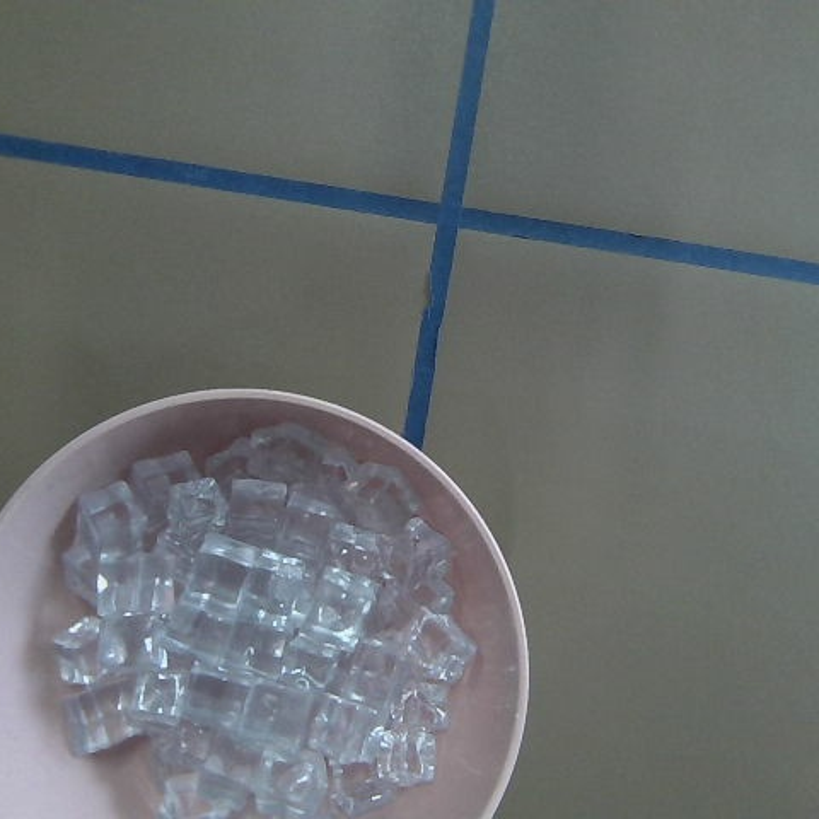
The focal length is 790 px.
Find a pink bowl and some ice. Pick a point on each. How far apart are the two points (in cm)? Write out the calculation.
Pink bowl: at (17, 604), depth ~ 30.4 cm
Ice: at (77, 644), depth ~ 31.9 cm
Difference in the image plane ~ 2.6 cm
Depth difference = 31.9 - 30.4 = 1.5 cm
Distance = sqrt(difference in the image plane**2 + depth difference**2) = sqrt(2.6**2 + 1.5**2) = 3.0 cm
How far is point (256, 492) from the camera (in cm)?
32.2
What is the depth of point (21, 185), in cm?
37.2
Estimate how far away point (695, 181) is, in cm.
37.6
